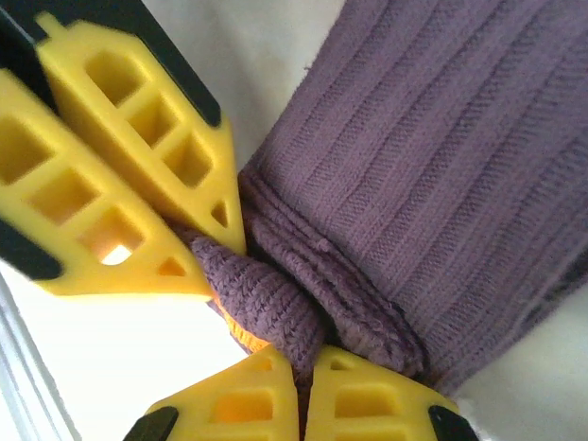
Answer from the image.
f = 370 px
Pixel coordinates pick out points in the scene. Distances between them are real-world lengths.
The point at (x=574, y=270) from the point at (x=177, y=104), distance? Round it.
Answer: Around 9 centimetres.
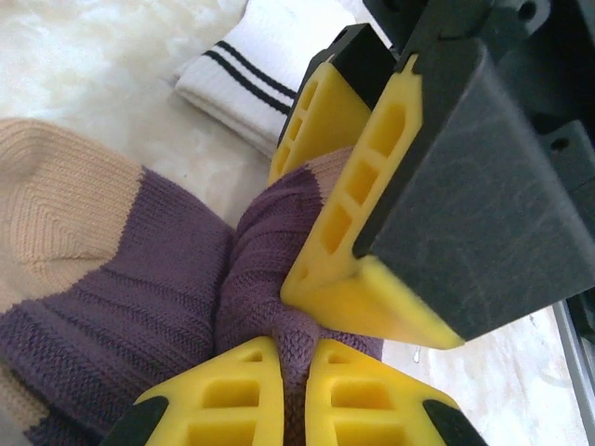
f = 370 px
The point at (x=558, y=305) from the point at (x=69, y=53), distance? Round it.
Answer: Around 34 centimetres.
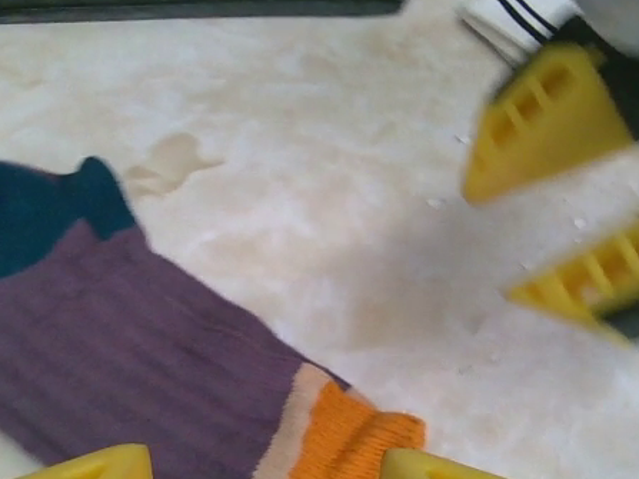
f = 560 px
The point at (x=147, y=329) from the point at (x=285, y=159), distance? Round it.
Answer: Around 11 centimetres.
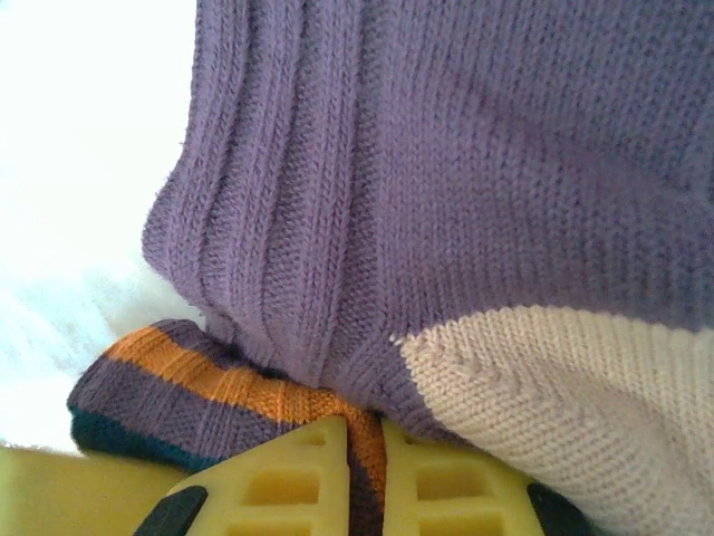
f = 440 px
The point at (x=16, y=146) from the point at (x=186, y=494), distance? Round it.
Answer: Around 13 centimetres.
